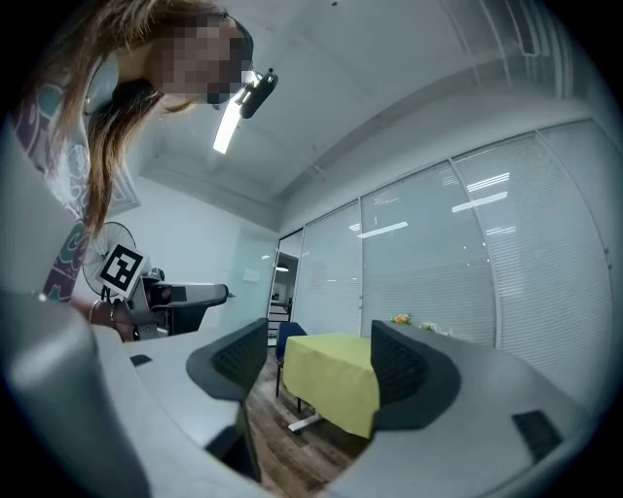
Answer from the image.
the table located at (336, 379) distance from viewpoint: 0.62 m.
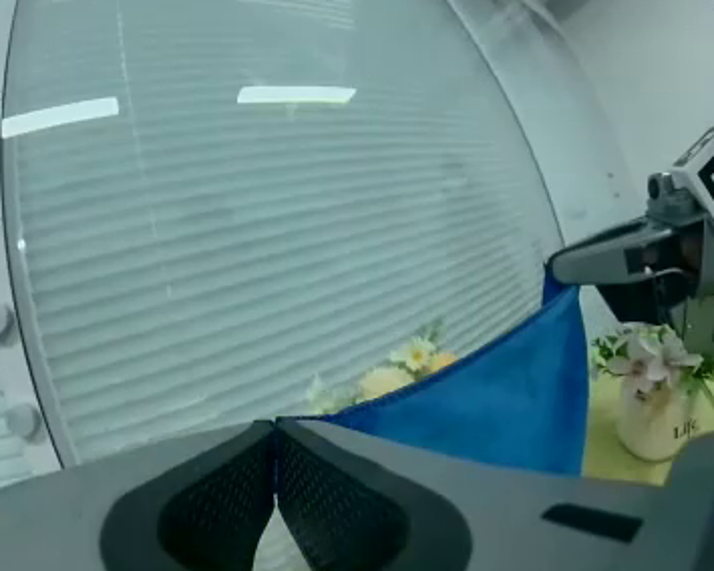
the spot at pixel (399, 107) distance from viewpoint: 0.50 m.
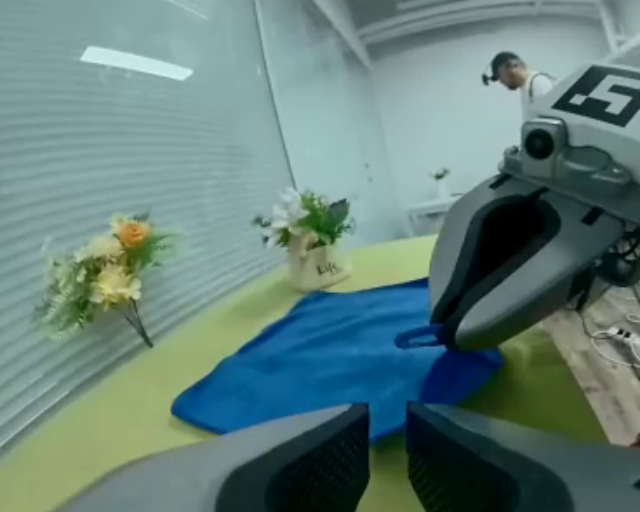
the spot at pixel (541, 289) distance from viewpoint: 0.08 m.
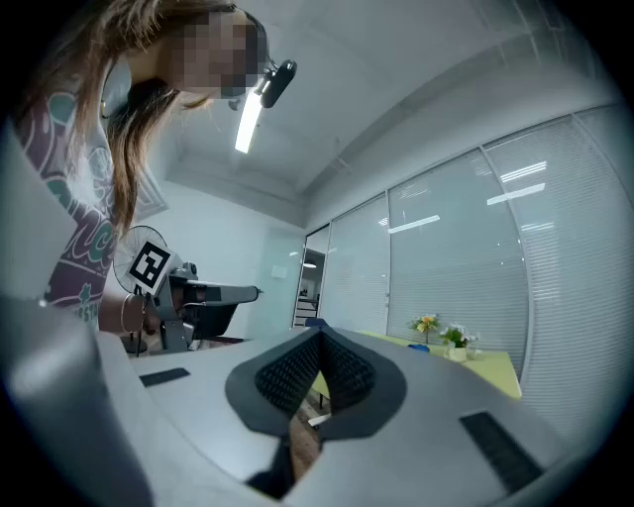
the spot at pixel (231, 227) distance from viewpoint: 2.45 m.
